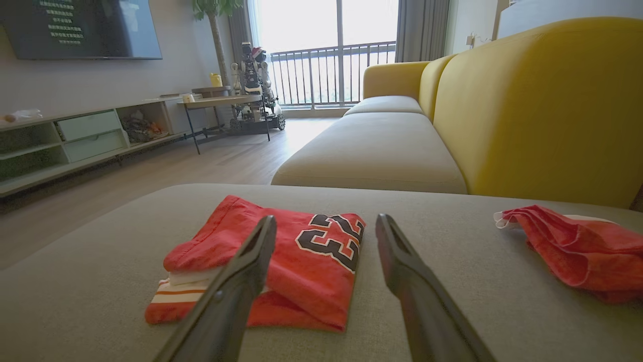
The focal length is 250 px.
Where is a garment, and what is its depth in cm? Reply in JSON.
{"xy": [302, 300], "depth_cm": 21.5}
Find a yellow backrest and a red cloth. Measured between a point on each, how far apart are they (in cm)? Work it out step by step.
Yellow backrest: pixel (539, 116), depth ≈ 47.7 cm
Red cloth: pixel (590, 250), depth ≈ 21.7 cm
Offset in the image plane ≈ 26.2 cm
Depth offset = 47.7 − 21.7 = 26.0 cm
Straight-line distance = √(offset in the image plane² + depth offset²) = √(26.2² + 26.0²) = 36.9 cm
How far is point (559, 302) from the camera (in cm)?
22.6
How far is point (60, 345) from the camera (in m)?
0.235
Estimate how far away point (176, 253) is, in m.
0.273
